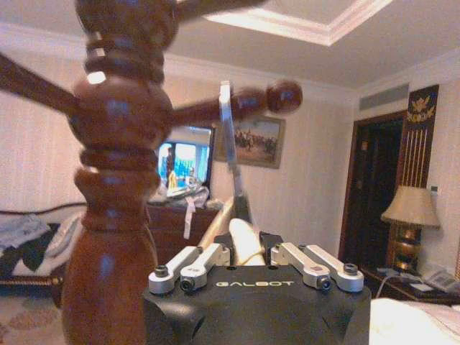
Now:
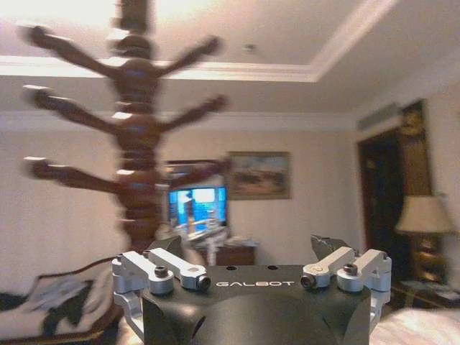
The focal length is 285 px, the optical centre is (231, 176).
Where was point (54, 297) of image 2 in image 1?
[15, 235]
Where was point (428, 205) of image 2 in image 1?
[419, 198]
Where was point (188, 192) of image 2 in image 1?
[171, 146]
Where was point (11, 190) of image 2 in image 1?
out of view
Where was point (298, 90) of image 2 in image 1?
[309, 53]
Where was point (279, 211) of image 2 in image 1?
[264, 180]
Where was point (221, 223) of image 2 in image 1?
[201, 183]
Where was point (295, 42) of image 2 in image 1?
out of view
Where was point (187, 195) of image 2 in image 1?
[170, 148]
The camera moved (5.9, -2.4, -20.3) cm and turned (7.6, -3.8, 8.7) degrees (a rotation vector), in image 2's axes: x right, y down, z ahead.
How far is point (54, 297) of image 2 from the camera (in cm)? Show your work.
Same point in image 1: (15, 235)
Lens distortion: small
Without the rotation = (15, 235) rotated by (-7.6, 3.8, -8.7) degrees = (49, 303)
Parallax in y = 303 − 297 = 6 px, too small to triangulate
Depth by eye ≈ 284.1 cm
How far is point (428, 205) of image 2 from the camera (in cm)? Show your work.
Same point in image 1: (419, 198)
Lens distortion: small
Without the rotation = (419, 198) rotated by (-7.6, 3.8, -8.7) degrees = (454, 206)
Parallax in x = 454 − 428 = 26 px
Pixels from centre = 454 − 231 = 223 px
Depth = (focal length × move right − pixels from centre × move ahead) / parallax = (285 × 5.9 − 223 × (-20.3)) / 26 = (1681.5 − (-4526.9)) / 26 = 6208.4 / 26 = 238.8 cm
